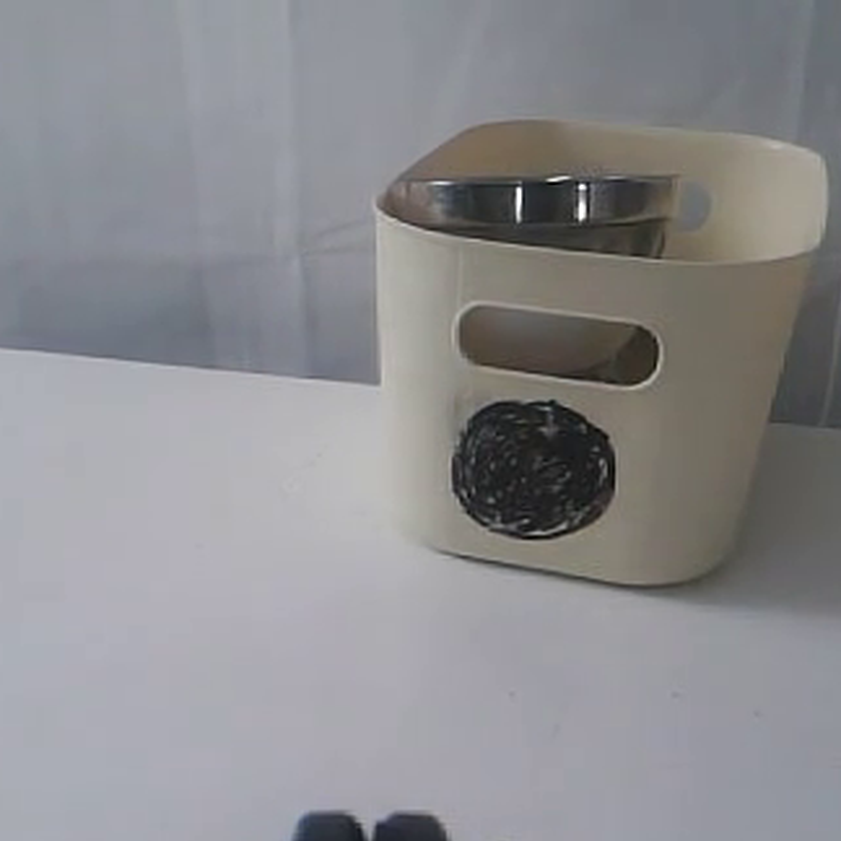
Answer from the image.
Operator: Does the width of the circle bin at (590, 390) exceed 99 mm? Return a boolean.
Robot: true
Operator: Tell me the distance from the camera to the circle bin at (590, 390). In millimetres, please.
Robot: Depth: 553 mm.
Operator: What distance is the bowl at (538, 206) from the camera at? In millimetres, please.
Robot: I'd say 691 mm.
